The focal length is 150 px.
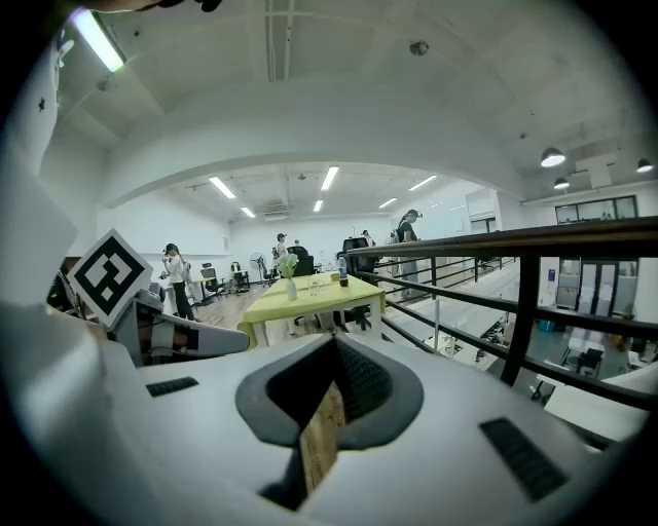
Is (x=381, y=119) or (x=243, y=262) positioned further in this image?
(x=243, y=262)

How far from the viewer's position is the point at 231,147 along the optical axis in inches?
50.17

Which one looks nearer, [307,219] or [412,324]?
[412,324]

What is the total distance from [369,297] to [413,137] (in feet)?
7.500

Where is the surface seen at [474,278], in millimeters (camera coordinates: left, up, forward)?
(-2818, -387, 2442)

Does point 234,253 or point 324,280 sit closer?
point 324,280

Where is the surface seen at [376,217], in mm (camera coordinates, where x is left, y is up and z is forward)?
(-1687, 1631, 5733)

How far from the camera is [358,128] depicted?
59.20 inches

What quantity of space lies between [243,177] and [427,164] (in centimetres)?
421.0

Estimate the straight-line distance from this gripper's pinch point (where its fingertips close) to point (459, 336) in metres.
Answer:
0.754

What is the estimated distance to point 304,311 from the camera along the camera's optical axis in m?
0.814

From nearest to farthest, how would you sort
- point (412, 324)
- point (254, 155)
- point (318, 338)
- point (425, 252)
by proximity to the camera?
point (318, 338)
point (425, 252)
point (254, 155)
point (412, 324)

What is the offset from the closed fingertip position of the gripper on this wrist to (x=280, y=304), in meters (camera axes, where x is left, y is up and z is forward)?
(0.298, -0.208, 0.744)

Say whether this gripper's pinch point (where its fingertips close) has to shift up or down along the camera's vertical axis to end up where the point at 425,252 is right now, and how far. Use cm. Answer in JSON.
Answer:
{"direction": "up", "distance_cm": 8.7}

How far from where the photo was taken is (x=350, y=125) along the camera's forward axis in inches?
57.67

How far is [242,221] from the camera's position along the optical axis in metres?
5.324

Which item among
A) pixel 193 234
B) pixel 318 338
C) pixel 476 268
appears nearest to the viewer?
pixel 318 338

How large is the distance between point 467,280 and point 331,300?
307.2 centimetres

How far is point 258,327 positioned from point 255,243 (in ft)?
17.451

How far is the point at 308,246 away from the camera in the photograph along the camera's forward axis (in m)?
5.527

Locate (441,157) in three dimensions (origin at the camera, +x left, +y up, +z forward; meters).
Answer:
(-1.764, 1.659, 1.942)

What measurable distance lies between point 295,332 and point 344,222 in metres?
4.466

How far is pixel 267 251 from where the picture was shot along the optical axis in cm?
546.1

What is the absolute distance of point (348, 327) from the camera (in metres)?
1.804

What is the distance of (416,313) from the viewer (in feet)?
2.591

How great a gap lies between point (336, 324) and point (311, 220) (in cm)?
425.8

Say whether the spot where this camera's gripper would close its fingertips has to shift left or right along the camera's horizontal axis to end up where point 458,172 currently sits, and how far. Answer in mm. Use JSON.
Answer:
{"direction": "right", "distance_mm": 2278}
